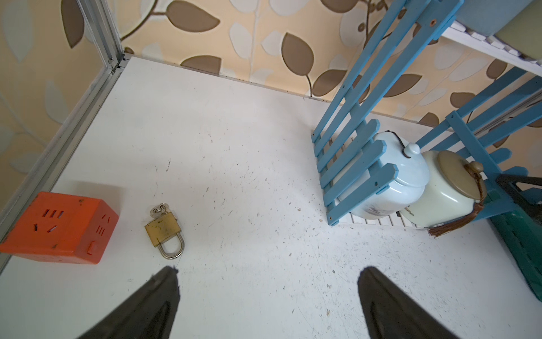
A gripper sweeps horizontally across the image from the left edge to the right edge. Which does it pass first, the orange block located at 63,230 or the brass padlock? the orange block
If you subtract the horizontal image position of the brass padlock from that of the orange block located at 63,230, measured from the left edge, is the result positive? no
